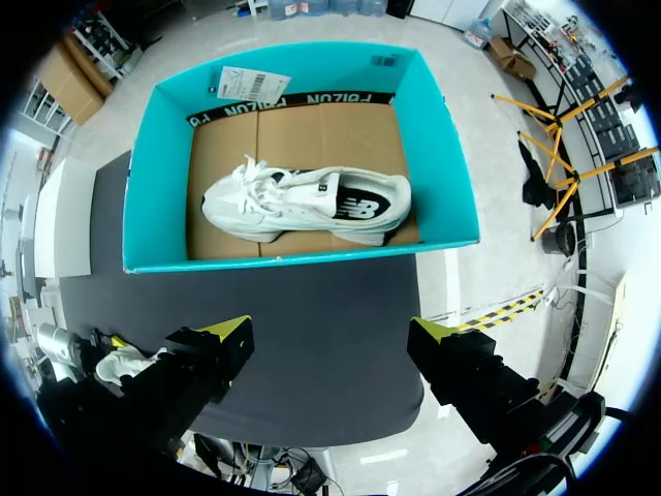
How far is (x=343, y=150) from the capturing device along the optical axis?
34.1 cm

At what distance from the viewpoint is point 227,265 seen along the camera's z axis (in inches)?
6.96

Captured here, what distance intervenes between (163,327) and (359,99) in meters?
0.576

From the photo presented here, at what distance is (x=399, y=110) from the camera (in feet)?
1.065

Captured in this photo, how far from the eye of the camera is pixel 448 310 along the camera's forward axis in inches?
43.74

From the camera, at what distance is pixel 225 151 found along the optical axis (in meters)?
0.333

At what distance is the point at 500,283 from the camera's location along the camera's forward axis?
1133 millimetres

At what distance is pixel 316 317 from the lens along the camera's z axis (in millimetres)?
328

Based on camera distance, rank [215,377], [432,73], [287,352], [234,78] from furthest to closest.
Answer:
1. [287,352]
2. [234,78]
3. [432,73]
4. [215,377]

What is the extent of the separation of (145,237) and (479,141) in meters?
1.804

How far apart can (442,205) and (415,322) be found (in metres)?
0.199

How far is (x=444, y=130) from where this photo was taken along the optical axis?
0.211m

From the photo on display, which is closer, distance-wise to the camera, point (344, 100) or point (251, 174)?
point (251, 174)

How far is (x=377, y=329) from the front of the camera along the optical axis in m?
0.330

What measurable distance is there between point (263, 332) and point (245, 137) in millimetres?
335

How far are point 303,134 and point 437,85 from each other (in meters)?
0.232

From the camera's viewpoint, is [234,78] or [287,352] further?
[287,352]

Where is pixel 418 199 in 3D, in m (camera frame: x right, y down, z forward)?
(0.134, -0.068, 0.316)

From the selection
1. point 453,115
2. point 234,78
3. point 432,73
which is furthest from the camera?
point 453,115

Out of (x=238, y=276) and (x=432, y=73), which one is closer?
(x=432, y=73)

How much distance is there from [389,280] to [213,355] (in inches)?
11.96

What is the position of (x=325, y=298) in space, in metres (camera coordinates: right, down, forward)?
(-0.010, 0.084, 0.330)

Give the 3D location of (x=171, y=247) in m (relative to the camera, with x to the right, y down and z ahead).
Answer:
(-0.250, 0.006, 0.275)
